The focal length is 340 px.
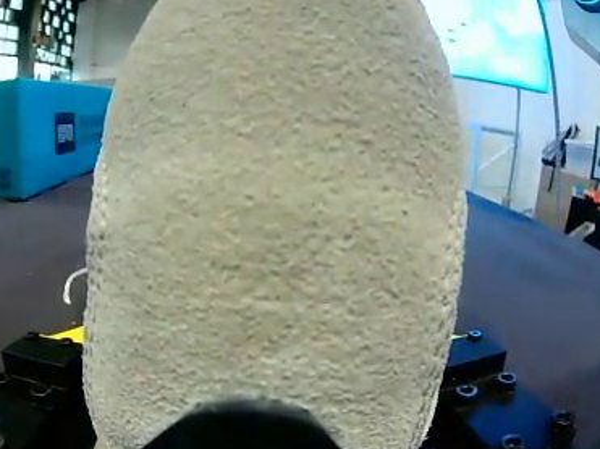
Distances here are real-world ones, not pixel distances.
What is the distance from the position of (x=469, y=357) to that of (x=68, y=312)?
174mm

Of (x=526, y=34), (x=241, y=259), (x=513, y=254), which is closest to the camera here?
(x=241, y=259)

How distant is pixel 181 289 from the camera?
1.81 inches

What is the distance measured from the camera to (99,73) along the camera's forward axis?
5.092 metres

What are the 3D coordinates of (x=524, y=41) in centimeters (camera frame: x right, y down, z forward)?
(138.5, -101.4, 149.0)

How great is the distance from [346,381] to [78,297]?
16.9 centimetres

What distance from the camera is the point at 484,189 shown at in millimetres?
3077

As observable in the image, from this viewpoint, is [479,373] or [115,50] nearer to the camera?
[479,373]

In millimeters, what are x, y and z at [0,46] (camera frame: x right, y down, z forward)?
(-4674, -2738, 3274)

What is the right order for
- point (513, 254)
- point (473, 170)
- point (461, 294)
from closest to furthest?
point (461, 294)
point (513, 254)
point (473, 170)

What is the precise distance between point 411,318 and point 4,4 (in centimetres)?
646.0

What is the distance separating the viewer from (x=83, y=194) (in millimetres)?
344

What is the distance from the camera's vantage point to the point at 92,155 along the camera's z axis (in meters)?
0.461

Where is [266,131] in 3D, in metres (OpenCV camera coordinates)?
(-0.005, -0.013, 0.047)

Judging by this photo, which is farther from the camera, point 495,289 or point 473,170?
point 473,170

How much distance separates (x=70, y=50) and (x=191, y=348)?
701.6 centimetres

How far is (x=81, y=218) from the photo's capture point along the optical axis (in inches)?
10.71

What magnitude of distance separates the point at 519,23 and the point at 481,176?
1824 mm

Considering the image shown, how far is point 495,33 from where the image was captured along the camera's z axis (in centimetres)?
154.3

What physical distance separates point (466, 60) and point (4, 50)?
20.338 ft

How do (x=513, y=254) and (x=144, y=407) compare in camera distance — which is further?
(x=513, y=254)

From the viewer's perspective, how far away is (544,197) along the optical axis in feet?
7.725

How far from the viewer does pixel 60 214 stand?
0.275 m
